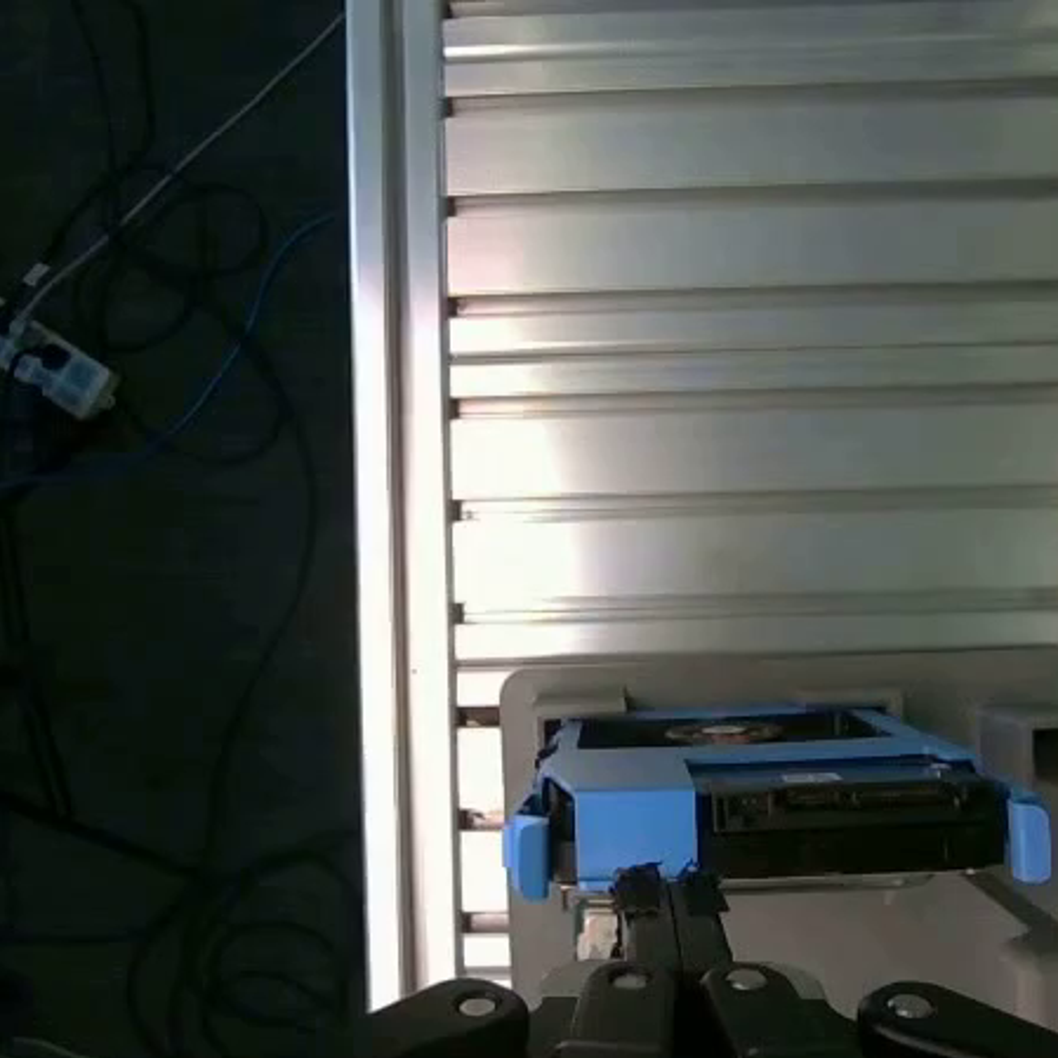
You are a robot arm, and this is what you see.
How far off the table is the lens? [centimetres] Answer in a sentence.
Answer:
The camera is at 35.7 centimeters.
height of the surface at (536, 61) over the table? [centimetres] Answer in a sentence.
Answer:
Its height is 0.0 centimeters.
